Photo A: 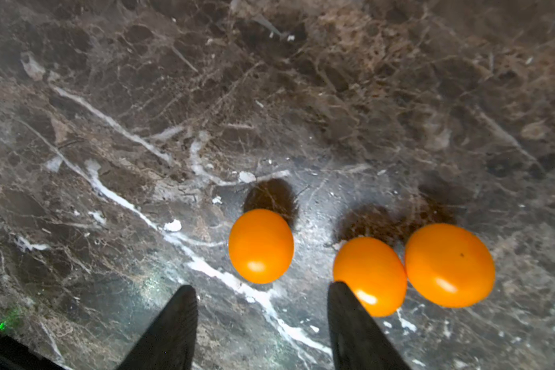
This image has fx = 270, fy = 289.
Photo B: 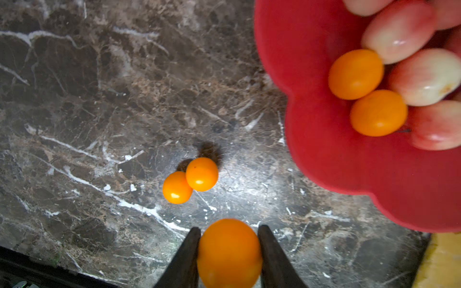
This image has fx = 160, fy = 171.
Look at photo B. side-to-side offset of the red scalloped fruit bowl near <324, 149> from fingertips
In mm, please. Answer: right by 72
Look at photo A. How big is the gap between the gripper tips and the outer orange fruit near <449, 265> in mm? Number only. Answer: 77
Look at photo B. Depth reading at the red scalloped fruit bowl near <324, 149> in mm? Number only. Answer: 125
